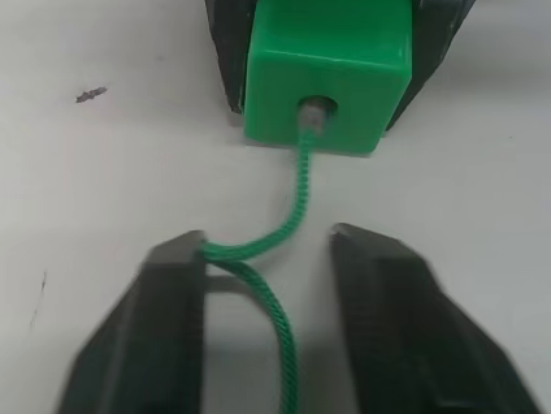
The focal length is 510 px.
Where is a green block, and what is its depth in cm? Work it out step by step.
Pixel: (333, 20)
Edge pixels: (251, 40), (411, 57)
Apparent size = √((411 − 251)² + (57 − 40)²) = 161 px
Physical size ≈ 2.8 cm
Depth = focal length × physical size / apparent size = 510 × 2.8 / 161 = 8.9 cm
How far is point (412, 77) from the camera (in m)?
0.098
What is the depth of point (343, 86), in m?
0.092
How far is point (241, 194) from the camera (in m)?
0.107
